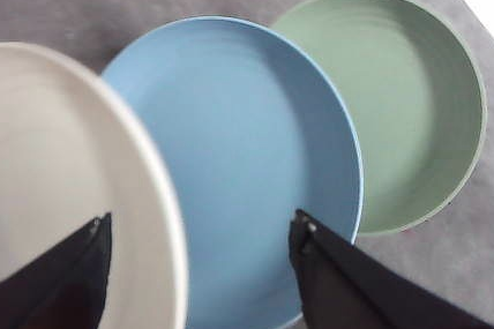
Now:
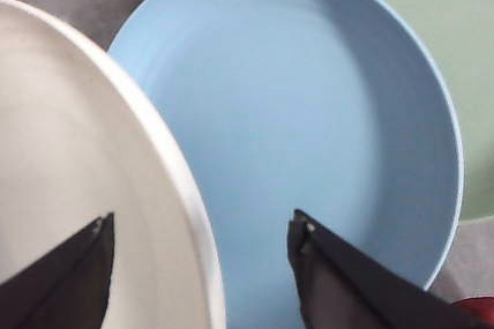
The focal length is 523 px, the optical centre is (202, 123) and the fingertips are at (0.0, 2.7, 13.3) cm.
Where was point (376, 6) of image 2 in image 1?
[304, 60]
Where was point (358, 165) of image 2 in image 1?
[291, 183]
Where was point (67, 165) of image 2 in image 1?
[67, 177]
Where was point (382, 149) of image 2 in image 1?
[309, 170]
